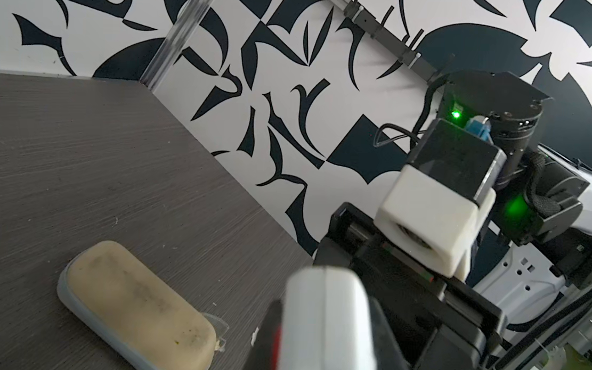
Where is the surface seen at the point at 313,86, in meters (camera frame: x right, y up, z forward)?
(0.043, 0.216, 0.805)

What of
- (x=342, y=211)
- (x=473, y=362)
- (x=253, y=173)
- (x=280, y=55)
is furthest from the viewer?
(x=253, y=173)

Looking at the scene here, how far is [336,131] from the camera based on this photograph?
80.8 cm

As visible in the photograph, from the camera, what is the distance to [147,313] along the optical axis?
41.5 centimetres

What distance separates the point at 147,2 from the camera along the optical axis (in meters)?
0.742

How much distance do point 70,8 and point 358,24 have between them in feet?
1.808

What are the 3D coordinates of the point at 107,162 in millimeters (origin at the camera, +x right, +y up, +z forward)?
(-301, 39, 600)

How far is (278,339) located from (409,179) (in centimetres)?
8.4

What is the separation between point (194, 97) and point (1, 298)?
60.6 centimetres

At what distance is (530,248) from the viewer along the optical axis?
45.6 centimetres

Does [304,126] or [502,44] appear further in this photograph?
[304,126]

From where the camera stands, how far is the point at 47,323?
394 millimetres

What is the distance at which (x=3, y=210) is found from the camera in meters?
0.439

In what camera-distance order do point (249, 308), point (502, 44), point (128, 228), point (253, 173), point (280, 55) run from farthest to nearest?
point (253, 173) → point (280, 55) → point (502, 44) → point (249, 308) → point (128, 228)

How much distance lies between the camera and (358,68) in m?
0.764

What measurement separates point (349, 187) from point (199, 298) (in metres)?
0.409

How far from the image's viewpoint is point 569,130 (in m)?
0.659

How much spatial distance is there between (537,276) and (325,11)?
24.14 inches

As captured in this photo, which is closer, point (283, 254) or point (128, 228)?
point (128, 228)

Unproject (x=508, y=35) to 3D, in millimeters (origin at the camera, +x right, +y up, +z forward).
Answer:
(430, 280, 657)

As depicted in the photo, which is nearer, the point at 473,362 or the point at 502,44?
the point at 473,362

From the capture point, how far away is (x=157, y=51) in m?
0.880

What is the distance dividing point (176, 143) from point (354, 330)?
760 mm
